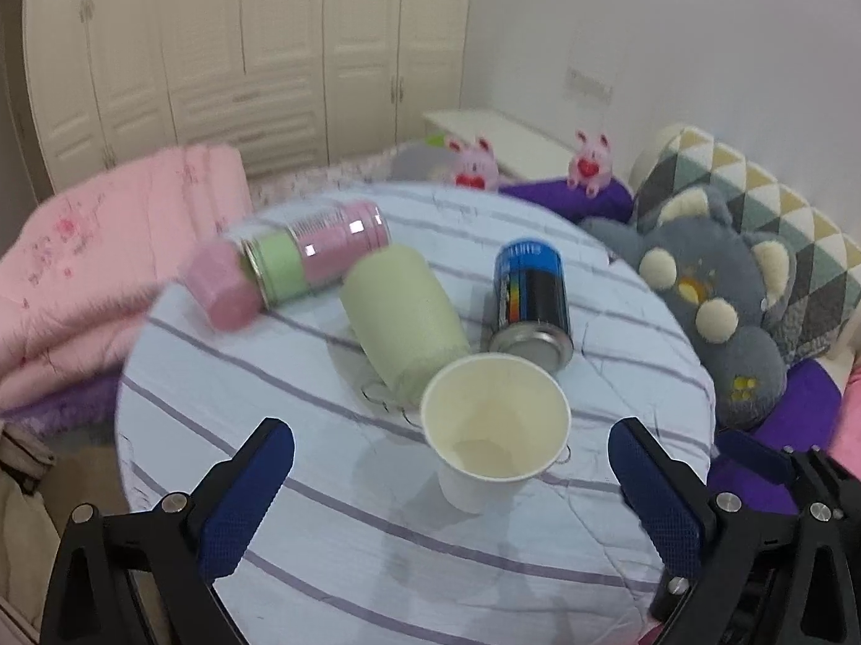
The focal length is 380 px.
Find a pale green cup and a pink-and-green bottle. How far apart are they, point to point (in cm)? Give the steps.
Pale green cup: at (405, 324), depth ~ 24.9 cm
Pink-and-green bottle: at (289, 263), depth ~ 30.2 cm
Gap across the image ~ 11.7 cm
Depth gap = 30.2 - 24.9 = 5.3 cm
Total distance = sqrt(gap across the image**2 + depth gap**2) = sqrt(11.7**2 + 5.3**2) = 12.8 cm
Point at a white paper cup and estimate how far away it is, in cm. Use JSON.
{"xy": [493, 431], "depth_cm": 23.9}
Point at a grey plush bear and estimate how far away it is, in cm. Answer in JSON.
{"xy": [711, 307], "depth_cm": 64.0}
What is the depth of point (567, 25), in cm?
113.3
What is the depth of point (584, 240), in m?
0.450
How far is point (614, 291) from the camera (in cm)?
38.0
